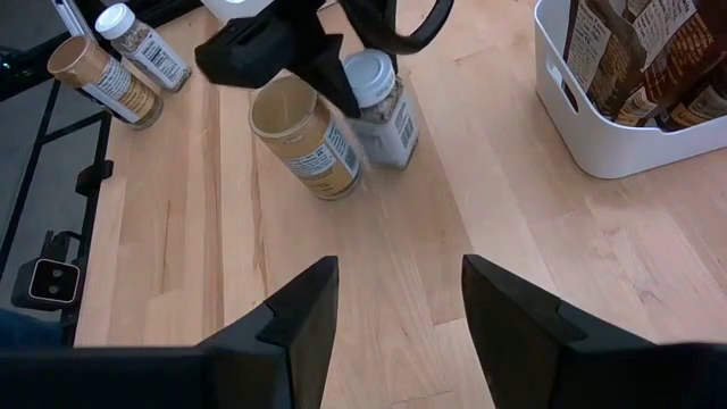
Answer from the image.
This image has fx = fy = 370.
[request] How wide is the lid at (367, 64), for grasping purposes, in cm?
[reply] Approx. 3.2 cm.
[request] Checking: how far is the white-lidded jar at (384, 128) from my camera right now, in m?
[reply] Approx. 0.286 m.
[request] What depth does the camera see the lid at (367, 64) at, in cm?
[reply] Approx. 26.7 cm.
